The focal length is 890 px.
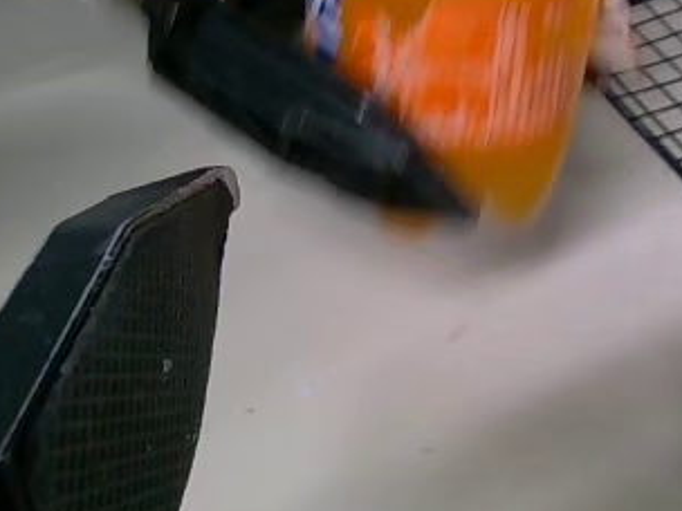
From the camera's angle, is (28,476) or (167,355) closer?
(28,476)

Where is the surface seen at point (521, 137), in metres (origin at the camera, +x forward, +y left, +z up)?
(0.189, -0.039, 0.026)

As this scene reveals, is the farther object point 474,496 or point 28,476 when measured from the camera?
point 474,496

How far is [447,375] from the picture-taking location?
24.4cm

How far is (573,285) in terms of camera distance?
0.258 m

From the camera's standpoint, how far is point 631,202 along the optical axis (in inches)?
10.87

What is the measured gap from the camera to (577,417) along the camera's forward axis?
0.753 feet

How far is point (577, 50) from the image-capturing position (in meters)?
0.186

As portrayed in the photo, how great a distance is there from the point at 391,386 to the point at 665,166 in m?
0.120

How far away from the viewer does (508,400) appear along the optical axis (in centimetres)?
23.6

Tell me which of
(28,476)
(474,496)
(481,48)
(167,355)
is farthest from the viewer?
(474,496)

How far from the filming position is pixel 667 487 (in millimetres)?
213

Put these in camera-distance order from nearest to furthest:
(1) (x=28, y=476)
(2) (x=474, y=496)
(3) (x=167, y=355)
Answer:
(1) (x=28, y=476) → (3) (x=167, y=355) → (2) (x=474, y=496)

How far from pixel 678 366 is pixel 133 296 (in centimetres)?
19.3

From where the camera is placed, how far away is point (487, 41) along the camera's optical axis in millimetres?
168

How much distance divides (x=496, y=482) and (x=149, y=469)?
0.155m

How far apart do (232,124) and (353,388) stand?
0.278 ft

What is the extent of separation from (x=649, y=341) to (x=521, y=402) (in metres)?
0.041

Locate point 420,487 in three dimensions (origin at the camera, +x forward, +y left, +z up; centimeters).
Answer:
(22.4, -2.0, -5.6)

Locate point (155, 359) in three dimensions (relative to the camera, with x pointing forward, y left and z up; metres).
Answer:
(0.082, 0.016, -0.009)

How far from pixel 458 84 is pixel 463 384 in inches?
3.84

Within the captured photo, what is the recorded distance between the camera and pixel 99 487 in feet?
0.236

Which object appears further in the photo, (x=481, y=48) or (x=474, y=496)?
(x=474, y=496)
